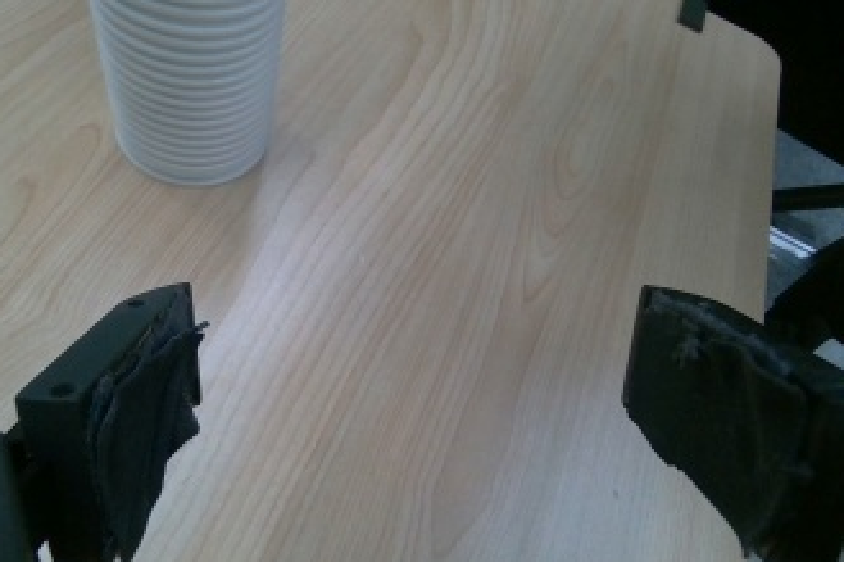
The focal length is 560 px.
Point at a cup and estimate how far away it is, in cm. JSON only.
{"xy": [188, 50], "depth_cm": 19.8}
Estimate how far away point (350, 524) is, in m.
0.206
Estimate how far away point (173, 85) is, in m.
0.211
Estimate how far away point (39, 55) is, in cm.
27.6
